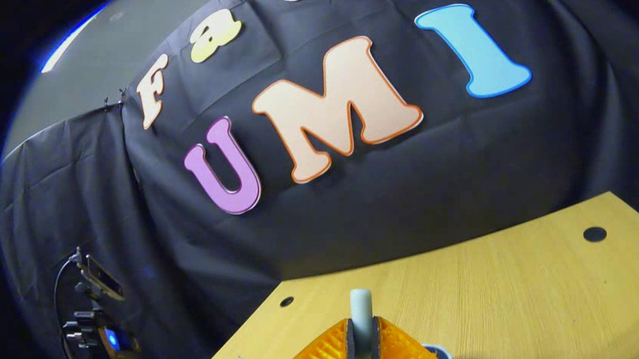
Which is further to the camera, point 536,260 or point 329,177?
point 329,177

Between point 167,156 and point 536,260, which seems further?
point 167,156

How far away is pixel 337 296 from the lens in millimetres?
557

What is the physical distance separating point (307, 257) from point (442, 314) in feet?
1.57

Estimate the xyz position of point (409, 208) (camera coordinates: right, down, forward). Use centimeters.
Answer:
(21.7, 7.6, 56.3)

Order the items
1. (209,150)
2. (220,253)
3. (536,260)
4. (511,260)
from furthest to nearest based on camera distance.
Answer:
(220,253) → (209,150) → (511,260) → (536,260)

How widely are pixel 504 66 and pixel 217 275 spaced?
1.23 meters

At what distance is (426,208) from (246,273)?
0.70 meters

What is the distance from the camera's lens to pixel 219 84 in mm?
699

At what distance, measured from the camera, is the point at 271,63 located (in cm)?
63.0

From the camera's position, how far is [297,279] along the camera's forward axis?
2.566 ft

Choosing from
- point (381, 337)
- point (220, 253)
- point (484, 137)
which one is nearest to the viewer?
point (381, 337)

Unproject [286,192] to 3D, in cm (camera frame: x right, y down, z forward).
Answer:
(-9.4, 4.1, 69.1)

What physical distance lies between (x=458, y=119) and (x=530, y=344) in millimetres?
506

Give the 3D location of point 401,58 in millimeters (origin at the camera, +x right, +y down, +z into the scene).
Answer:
(174, -334, 495)

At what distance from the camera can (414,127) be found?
51.8 cm

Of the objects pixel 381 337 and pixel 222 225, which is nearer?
pixel 381 337

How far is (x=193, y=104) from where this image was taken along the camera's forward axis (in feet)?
2.48

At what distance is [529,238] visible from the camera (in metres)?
0.36

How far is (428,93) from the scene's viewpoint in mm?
488

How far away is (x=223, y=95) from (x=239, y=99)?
74mm

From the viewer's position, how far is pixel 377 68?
0.52 metres

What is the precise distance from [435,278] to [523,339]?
0.863ft
